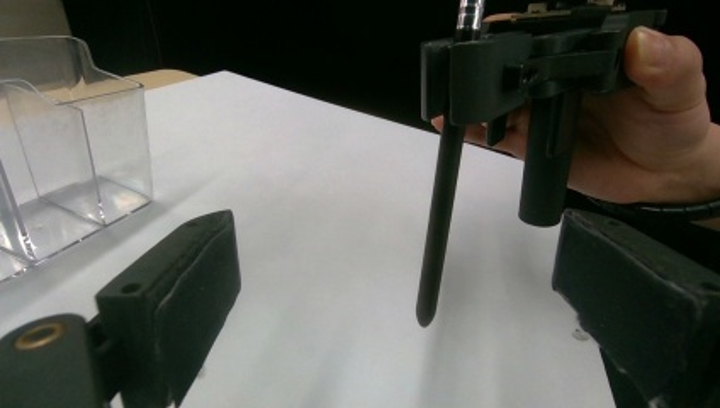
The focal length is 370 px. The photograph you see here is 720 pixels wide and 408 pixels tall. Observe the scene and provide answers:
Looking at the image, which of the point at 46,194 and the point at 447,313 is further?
the point at 447,313

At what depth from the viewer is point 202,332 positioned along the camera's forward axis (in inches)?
3.04

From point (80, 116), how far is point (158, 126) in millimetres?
187

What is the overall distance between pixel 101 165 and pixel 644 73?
276 mm

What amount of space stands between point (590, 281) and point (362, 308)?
0.527 feet

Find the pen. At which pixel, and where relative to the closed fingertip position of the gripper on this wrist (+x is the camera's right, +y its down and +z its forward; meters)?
(442, 204), offset (0.018, -0.007, 0.009)

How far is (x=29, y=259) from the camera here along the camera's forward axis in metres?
0.20

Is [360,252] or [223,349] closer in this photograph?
[223,349]

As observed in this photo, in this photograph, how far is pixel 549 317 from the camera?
0.26 metres

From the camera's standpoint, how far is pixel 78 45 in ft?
0.75

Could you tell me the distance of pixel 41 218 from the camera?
194mm

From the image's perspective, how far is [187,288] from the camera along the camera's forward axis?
0.07 m

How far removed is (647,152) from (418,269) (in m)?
0.15

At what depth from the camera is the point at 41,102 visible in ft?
0.57

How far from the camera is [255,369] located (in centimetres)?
17.9

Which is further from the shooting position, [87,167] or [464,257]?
[464,257]

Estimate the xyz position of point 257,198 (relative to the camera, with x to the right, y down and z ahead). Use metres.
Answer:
(-0.084, -0.005, 0.300)

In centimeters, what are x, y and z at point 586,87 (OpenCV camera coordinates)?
(8.4, -4.3, 13.5)
